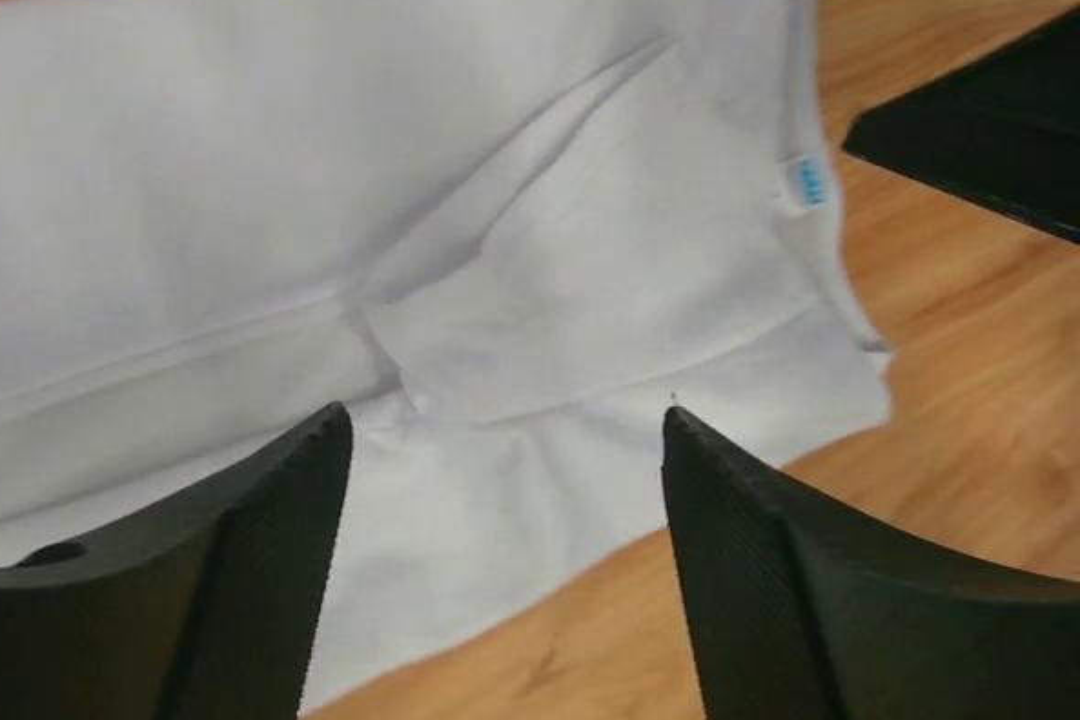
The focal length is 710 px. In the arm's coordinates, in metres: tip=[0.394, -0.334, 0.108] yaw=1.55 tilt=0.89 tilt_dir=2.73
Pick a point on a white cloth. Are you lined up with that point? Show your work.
White cloth: at (467, 188)
Where the gripper would land, going straight down: (372, 371)
Gap right in the picture ≈ 0.034 m
Gap up in the picture ≈ 0.065 m
Picture right, in the arm's axes = (cos(yaw), sin(yaw)) = (cos(1.55), sin(1.55)) = (0.021, 1.000)
Picture up, in the arm's axes = (-sin(yaw), cos(yaw)) = (-1.000, 0.021)
Move = gap right × picture right + gap up × picture up = 0.034 × (0.021, 1.000) + 0.065 × (-1.000, 0.021) = (-0.064, 0.035) m
Goal = tip + move = (0.394, -0.334) + (-0.064, 0.035) = (0.330, -0.299) m
Distance to move = √((-0.064)² + 0.035²) = 0.073 m
Lined up (within 0.02 m)? 0.073 ≥ 0.02, so no
